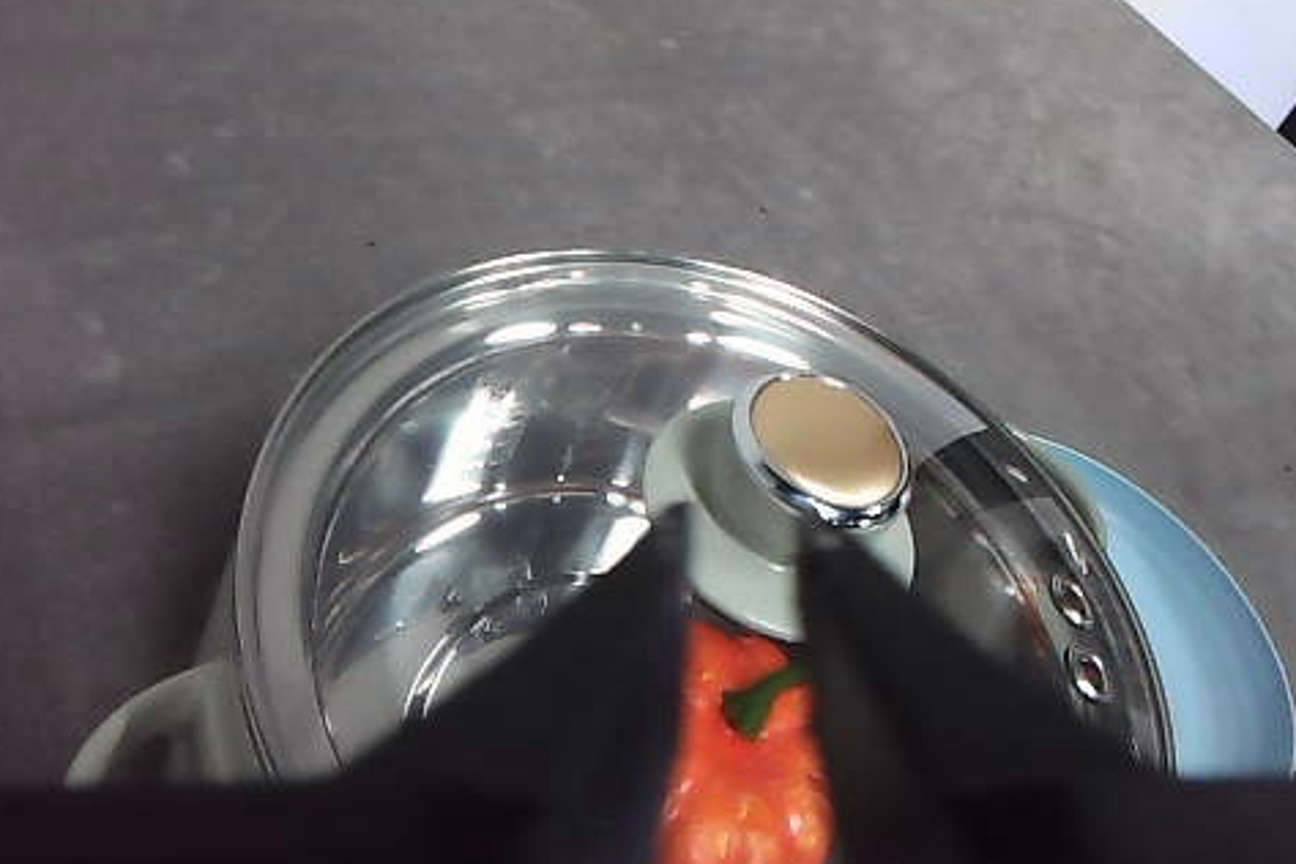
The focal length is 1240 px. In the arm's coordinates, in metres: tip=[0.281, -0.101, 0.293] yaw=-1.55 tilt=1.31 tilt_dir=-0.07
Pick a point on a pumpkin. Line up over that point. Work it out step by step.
Pumpkin: pixel (739, 824)
Spot straight below the gripper: below the picture
Offset right in the picture ≈ 0.054 m
Offset up in the picture ≈ 0.065 m
Picture right, in the arm's axes = (cos(yaw), sin(yaw)) = (cos(-1.55), sin(-1.55)) = (0.021, -1.000)
Picture up, in the arm's axes = (-sin(yaw), cos(yaw)) = (1.000, 0.021)
Move = offset right × picture right + offset up × picture up = 0.054 × (0.021, -1.000) + 0.065 × (1.000, 0.021) = (0.066, -0.053) m
New position = tip + move = (0.281, -0.101) + (0.066, -0.053) = (0.347, -0.154) m
Length of the move = √(0.066² + (-0.053)²) = 0.085 m
Lined up to begin with (within 0.02 m)? 0.085 ≥ 0.02, so no
